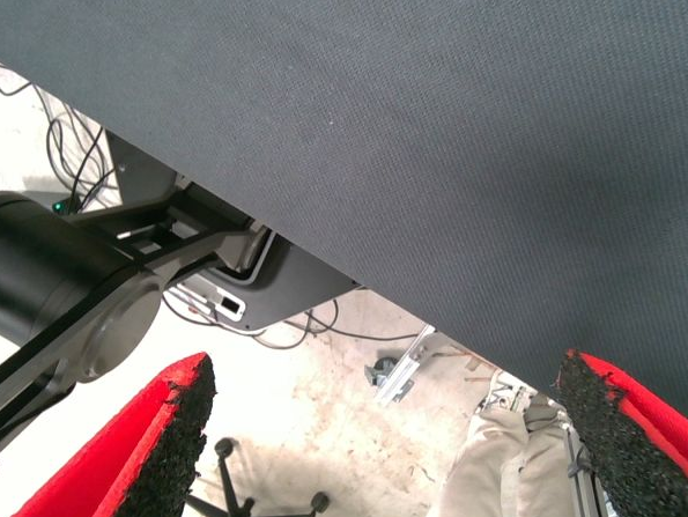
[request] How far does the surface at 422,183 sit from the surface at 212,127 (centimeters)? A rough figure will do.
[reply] about 6 cm
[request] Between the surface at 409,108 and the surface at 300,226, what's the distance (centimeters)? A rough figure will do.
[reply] about 5 cm
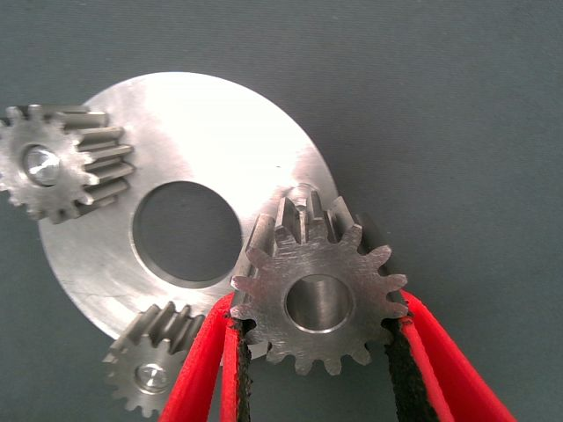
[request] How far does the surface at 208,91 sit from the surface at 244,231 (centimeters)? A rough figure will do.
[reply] about 6 cm
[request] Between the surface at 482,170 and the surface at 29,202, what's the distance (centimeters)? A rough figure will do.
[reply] about 18 cm
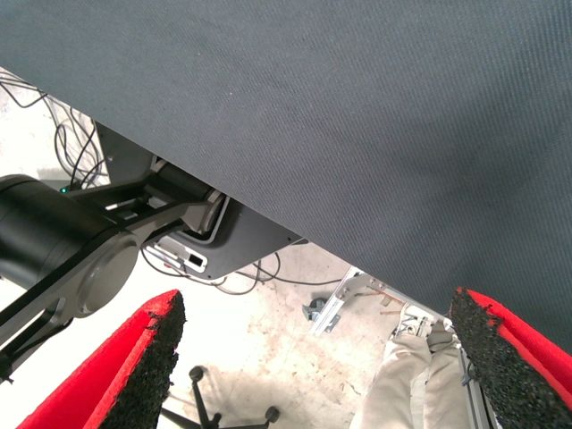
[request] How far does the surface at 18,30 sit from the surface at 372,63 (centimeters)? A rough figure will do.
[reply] about 15 cm
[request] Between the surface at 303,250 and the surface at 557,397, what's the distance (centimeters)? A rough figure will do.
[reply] about 113 cm
